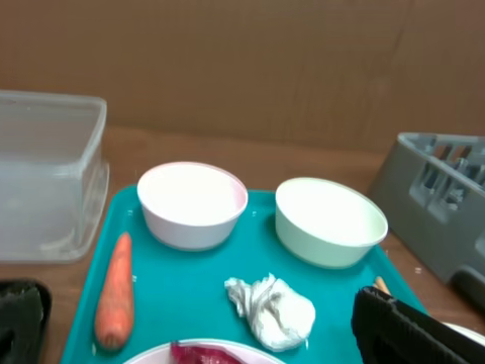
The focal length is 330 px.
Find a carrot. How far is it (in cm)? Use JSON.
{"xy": [114, 311], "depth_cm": 23.9}
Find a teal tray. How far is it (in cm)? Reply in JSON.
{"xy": [184, 308], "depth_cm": 28.2}
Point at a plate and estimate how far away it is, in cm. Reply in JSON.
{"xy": [240, 348], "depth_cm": 23.0}
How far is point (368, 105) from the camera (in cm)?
59.0
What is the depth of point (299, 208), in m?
0.397
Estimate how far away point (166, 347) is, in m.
0.225
